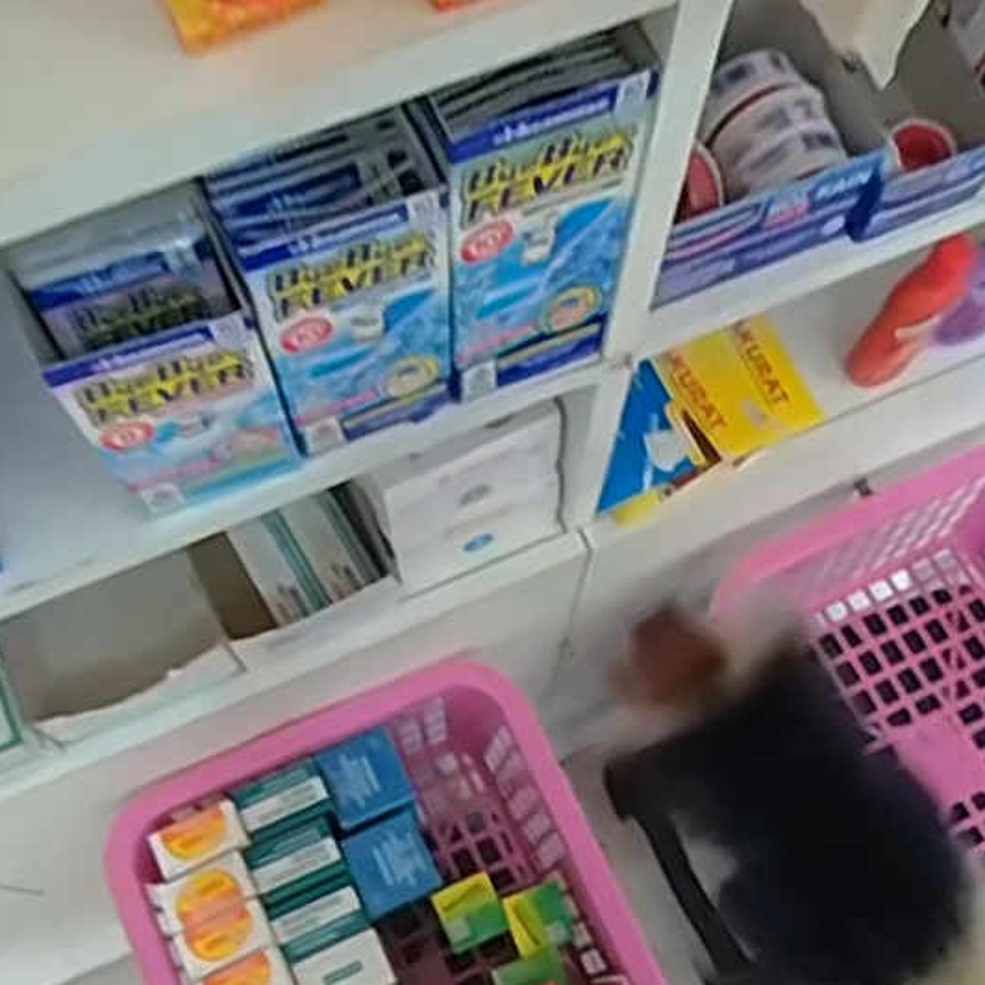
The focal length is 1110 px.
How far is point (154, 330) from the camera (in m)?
0.409
